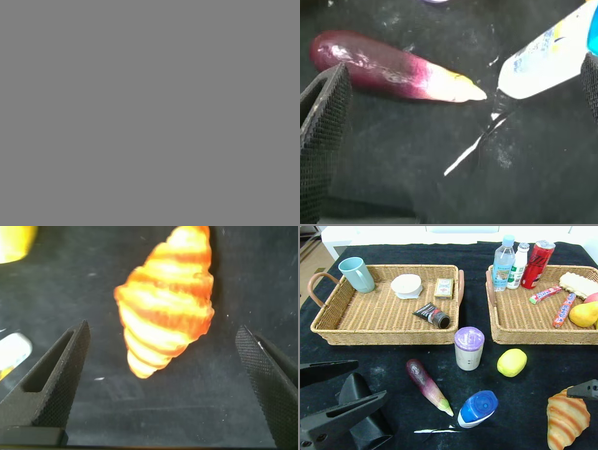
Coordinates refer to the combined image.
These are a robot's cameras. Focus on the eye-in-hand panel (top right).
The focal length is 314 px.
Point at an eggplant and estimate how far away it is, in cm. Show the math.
Location: (382, 68)
Opposite edges: (311, 42), (468, 100)
Span in pixels = √((468 − 311)² + (100 − 42)²) = 167 px
Physical span ≈ 15.3 cm
Distance from the camera = focal length × physical span / span in pixels = 314 × 15.3 / 167 = 28.8 cm
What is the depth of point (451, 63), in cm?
33.1
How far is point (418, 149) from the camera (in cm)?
29.2
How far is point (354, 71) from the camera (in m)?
0.265
